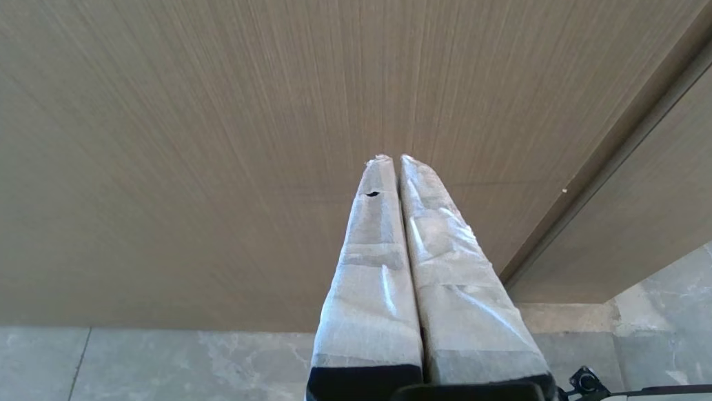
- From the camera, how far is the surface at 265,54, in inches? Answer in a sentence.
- Measured from the camera, the surface at 265,54 is 8.4 in away.
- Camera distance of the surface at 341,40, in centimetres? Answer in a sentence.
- The range from the camera to the surface at 341,40 is 20.1 cm.
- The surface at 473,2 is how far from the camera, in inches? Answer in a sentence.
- Seen from the camera, the surface at 473,2 lies at a depth of 7.1 in.
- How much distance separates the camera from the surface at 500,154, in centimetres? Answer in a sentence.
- Relative to the camera, the surface at 500,154 sits at a depth of 27.6 cm.
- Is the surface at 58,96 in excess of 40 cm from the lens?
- No
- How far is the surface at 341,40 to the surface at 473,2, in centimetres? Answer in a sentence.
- From the surface at 341,40 to the surface at 473,2 it is 5.8 cm.
